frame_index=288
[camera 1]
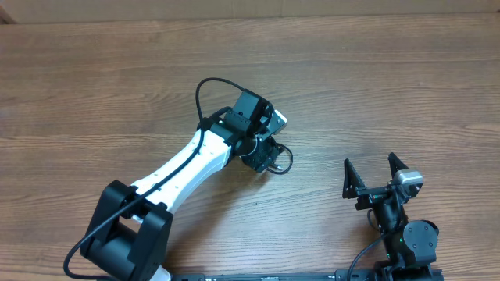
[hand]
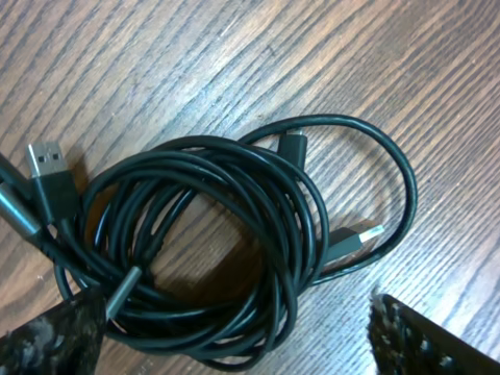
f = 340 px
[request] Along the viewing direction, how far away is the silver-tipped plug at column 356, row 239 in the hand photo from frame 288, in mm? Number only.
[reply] 153
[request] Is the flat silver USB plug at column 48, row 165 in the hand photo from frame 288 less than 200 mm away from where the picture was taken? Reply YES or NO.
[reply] YES.
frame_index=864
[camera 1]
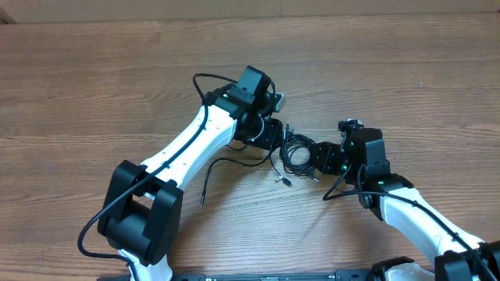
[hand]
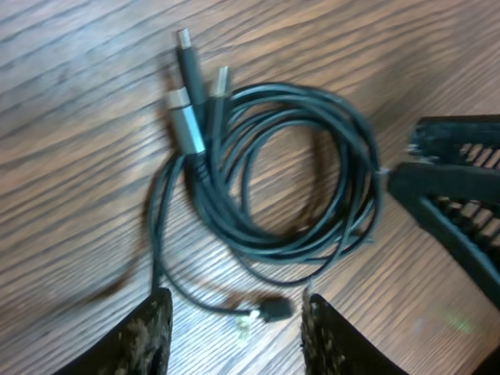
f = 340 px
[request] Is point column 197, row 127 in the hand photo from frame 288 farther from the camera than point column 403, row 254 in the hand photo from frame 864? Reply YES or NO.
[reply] NO.
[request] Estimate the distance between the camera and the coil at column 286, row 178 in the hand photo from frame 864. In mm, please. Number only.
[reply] 202
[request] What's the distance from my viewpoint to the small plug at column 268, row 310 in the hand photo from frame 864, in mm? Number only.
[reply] 210
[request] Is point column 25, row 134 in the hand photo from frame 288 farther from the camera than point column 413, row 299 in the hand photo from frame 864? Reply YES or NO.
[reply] NO.
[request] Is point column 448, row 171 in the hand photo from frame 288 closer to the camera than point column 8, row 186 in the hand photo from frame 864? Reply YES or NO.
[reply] NO.
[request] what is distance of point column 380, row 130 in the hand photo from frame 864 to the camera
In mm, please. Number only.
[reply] 228
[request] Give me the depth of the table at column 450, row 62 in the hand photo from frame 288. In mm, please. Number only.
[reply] 166
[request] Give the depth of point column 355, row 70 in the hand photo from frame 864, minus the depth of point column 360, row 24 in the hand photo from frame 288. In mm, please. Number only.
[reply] 48
